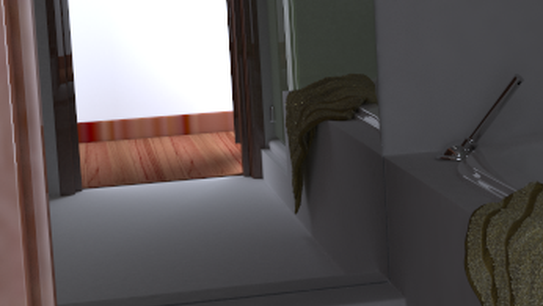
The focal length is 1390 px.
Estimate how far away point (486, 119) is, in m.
3.357
